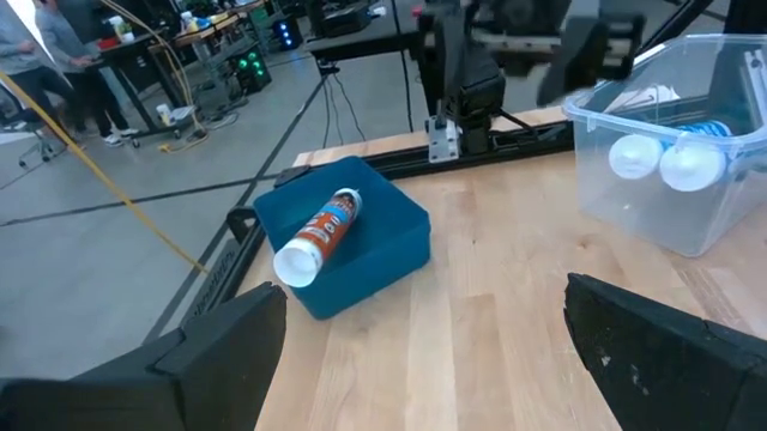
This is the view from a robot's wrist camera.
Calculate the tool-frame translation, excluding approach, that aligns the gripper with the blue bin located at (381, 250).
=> It's 1.7 centimetres left and 13.0 centimetres down in the gripper's frame.
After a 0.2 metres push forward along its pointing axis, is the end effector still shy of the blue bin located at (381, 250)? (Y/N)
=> Y.
